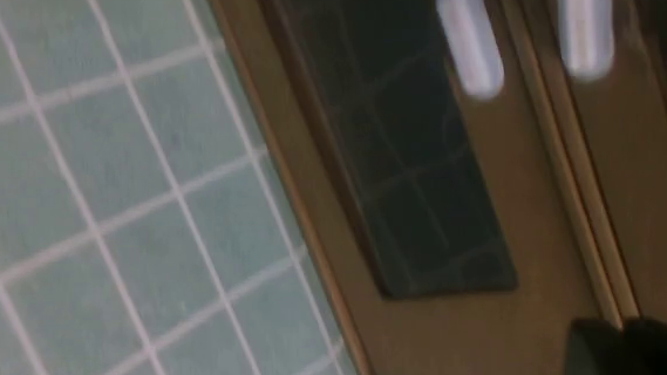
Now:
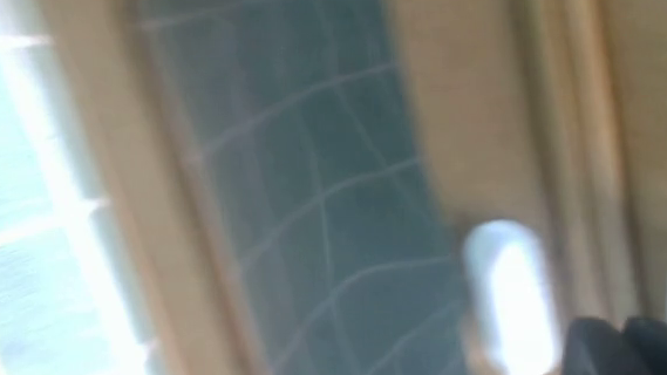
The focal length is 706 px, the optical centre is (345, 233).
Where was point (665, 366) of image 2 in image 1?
on the gripper
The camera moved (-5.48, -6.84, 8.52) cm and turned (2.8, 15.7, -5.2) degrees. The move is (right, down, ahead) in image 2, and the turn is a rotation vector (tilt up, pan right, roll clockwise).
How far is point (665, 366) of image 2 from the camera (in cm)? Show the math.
In image 1: it moves with the camera, so can't triangulate
Estimated depth: about 9.6 cm
